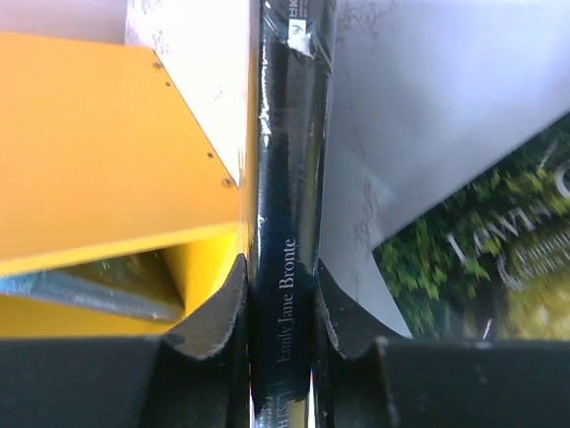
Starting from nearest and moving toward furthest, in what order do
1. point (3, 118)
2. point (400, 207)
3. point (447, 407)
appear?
point (447, 407)
point (400, 207)
point (3, 118)

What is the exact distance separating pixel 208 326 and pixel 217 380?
0.89 inches

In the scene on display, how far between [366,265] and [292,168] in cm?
11.2

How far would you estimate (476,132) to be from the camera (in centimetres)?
13.9

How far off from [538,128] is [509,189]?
0.024 m

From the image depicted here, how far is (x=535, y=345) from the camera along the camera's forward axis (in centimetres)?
3.3

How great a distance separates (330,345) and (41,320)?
0.404m

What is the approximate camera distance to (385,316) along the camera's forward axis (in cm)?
18.6

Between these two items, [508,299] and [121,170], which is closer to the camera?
[508,299]

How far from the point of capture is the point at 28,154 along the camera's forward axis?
0.239 metres

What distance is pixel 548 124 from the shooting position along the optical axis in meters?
0.110

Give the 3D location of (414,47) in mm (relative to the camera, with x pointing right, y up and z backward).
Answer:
(53, 68, -155)

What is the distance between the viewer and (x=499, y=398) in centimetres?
3.1

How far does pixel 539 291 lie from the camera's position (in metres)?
0.115

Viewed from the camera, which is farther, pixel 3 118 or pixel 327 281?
pixel 3 118

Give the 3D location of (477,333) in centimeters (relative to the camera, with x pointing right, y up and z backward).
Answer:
(6.8, -4.2, -13.4)

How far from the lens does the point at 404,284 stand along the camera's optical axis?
0.518 feet

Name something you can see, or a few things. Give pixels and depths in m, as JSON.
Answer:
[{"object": "green book", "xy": [509, 258], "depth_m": 0.122}, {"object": "shelf", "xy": [73, 149], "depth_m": 0.254}, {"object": "black book", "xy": [288, 169], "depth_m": 0.094}]
